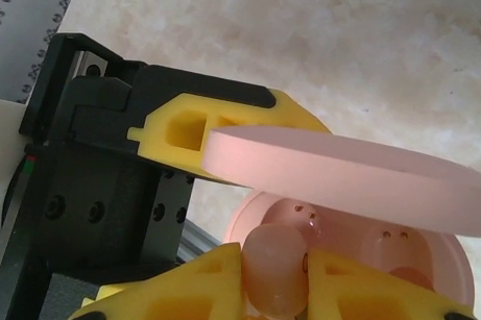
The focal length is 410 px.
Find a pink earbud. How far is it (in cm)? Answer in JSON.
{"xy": [266, 278], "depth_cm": 8.2}
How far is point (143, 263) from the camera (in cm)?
14.2
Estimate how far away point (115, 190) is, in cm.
13.1
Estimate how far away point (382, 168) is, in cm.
6.2
